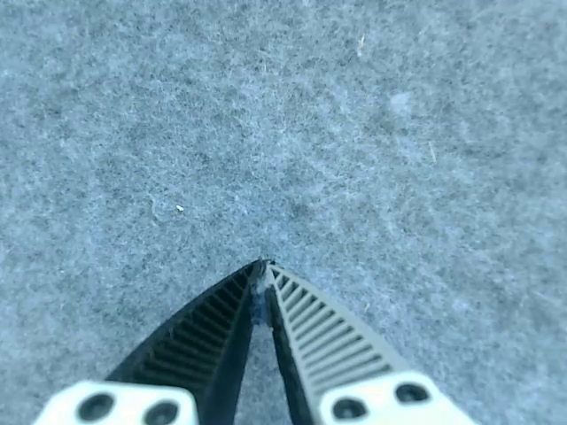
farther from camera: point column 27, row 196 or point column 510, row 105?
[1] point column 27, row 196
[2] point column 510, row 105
[1] point column 27, row 196

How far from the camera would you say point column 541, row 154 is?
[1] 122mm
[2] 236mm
[1] 122mm

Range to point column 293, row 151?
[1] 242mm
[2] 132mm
[2] 132mm

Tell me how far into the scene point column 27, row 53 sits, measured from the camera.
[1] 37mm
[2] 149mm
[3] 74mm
[2] 149mm

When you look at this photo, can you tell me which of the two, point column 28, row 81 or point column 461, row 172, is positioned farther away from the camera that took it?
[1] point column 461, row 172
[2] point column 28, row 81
[2] point column 28, row 81

